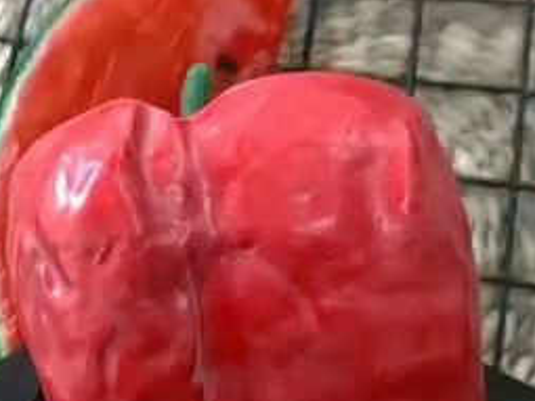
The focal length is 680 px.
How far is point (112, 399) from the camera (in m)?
0.072
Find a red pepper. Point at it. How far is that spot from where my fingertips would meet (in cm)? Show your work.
Where the fingertips would meet: at (254, 363), depth ~ 11.0 cm
Red pepper: at (250, 345), depth ~ 7.1 cm
Ahead = object depth - fingertip depth = 7.1 - 11.0 = -3.9 cm
Right of the fingertips ~ -0.4 cm
Down from the fingertips ~ -0.9 cm
Total distance = sqrt(ahead**2 + right**2 + down**2) = sqrt((-3.9)**2 + (-0.4)**2 + (-0.9)**2) = 4.0 cm
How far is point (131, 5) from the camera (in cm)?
15.9
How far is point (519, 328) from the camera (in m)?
0.164
